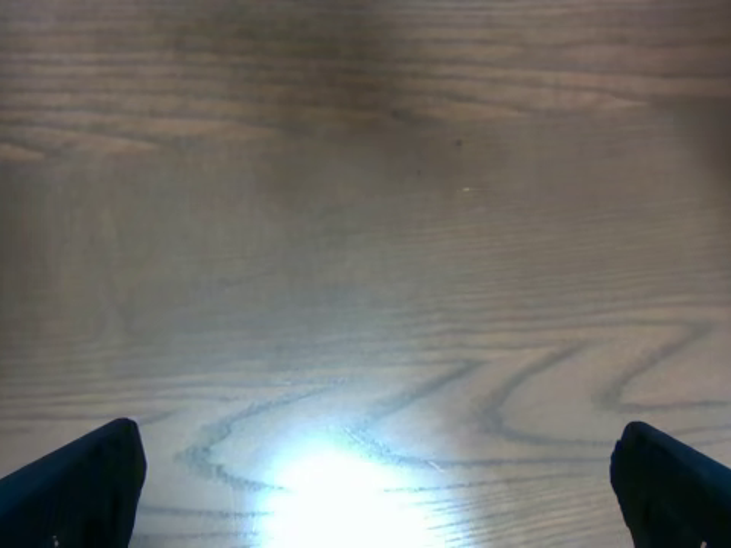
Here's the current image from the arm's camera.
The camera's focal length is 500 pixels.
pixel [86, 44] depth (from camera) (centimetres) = 34.1
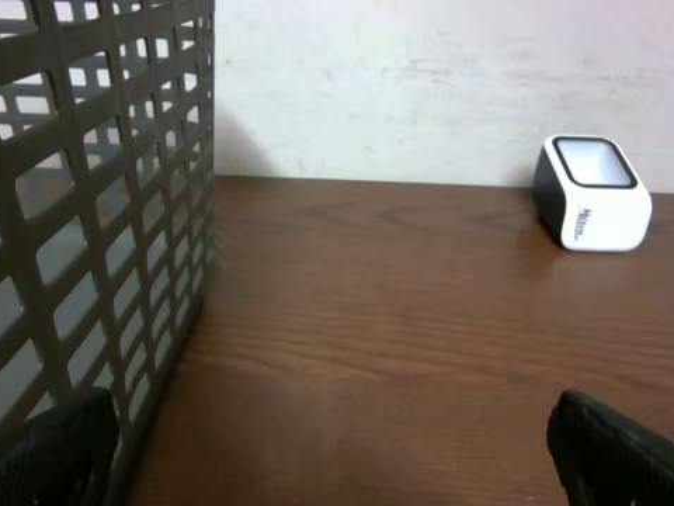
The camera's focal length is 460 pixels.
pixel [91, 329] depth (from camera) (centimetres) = 17.0
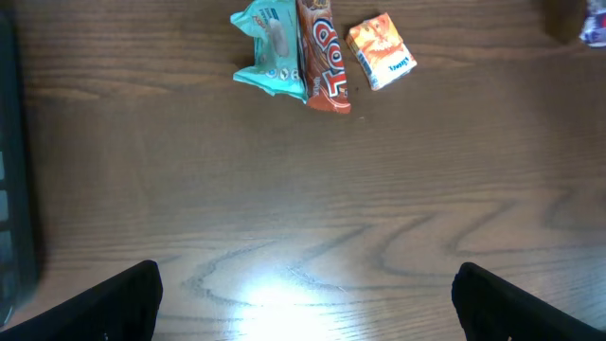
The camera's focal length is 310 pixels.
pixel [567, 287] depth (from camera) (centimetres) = 39.2
